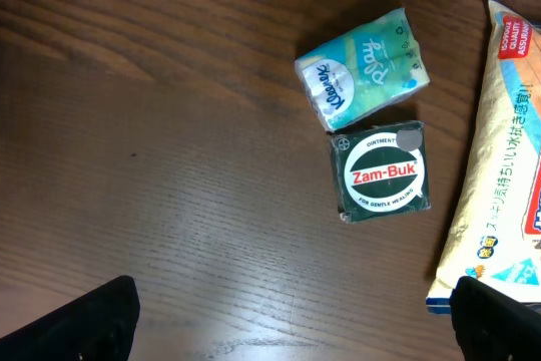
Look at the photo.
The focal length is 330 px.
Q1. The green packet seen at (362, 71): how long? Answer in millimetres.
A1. It's 76 mm long.

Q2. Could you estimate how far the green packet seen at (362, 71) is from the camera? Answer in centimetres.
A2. I'd estimate 20.3 cm.

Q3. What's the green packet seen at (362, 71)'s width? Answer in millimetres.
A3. It measures about 50 mm.

